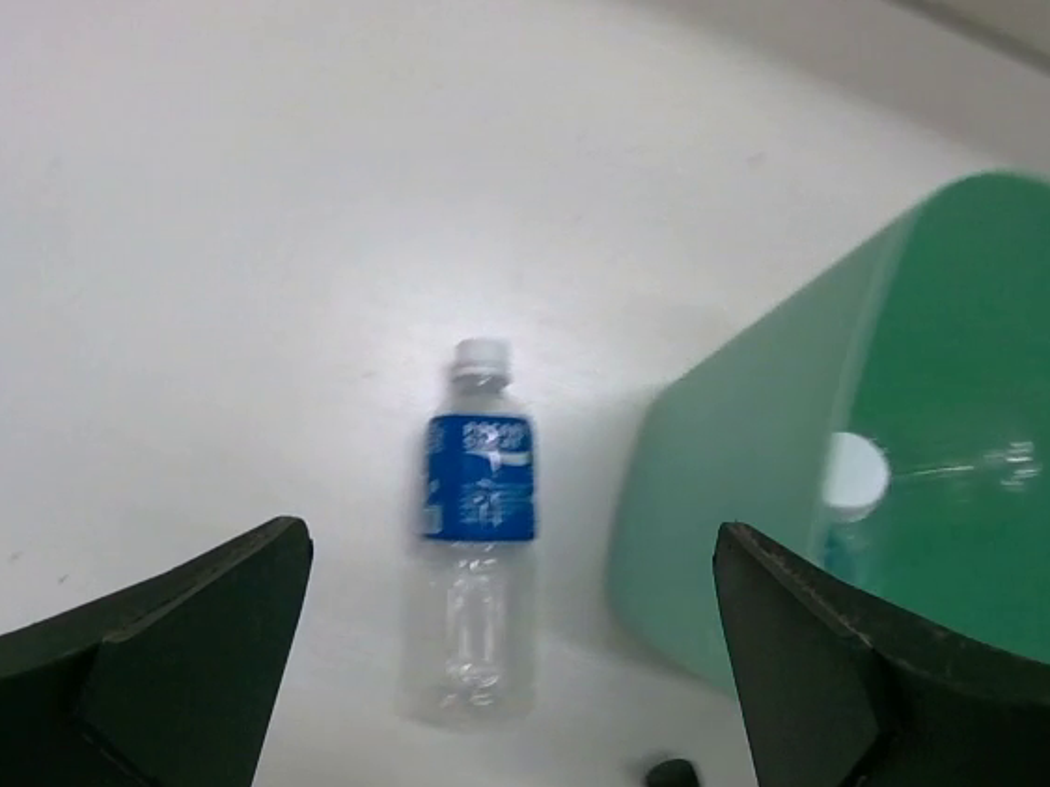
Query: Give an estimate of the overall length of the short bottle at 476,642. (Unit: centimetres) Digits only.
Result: 23.2
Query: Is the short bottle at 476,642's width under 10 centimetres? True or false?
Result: true
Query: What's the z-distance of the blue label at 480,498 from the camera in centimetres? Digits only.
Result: 38.9
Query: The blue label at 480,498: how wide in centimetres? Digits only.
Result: 5.7
